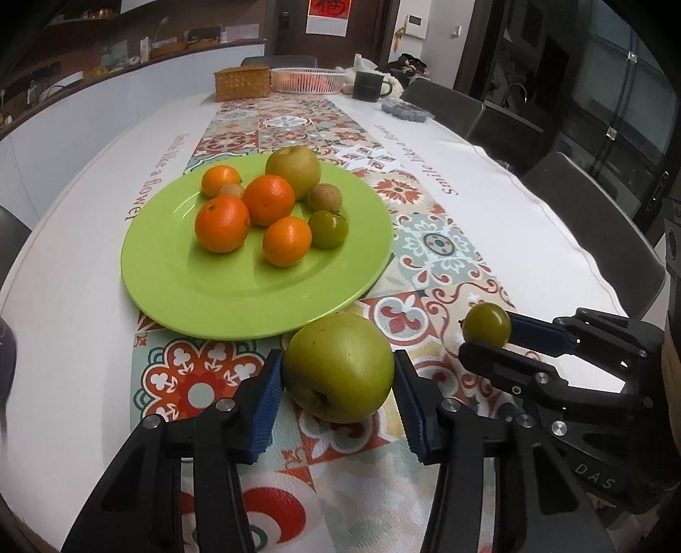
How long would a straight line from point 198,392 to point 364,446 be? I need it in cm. 9.3
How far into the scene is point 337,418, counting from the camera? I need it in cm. 9.9
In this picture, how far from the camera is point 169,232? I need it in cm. 18.0
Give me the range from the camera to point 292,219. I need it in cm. 16.5
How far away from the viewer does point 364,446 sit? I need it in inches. 4.6
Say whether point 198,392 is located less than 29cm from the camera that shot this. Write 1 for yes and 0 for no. 1
